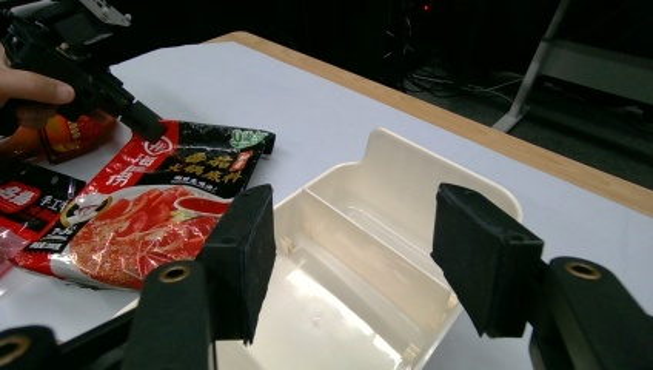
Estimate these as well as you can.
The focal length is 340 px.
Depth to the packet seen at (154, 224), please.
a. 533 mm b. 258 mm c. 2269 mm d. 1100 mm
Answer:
b. 258 mm
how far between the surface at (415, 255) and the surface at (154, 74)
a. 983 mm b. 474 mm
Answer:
b. 474 mm
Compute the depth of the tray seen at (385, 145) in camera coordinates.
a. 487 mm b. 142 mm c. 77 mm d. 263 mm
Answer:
d. 263 mm
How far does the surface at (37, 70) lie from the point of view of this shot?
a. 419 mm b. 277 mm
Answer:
b. 277 mm
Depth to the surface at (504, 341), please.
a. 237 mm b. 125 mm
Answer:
a. 237 mm
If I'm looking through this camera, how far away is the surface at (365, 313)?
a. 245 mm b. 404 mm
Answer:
a. 245 mm
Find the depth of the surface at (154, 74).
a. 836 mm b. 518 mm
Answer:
b. 518 mm
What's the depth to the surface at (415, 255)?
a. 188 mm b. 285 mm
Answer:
b. 285 mm
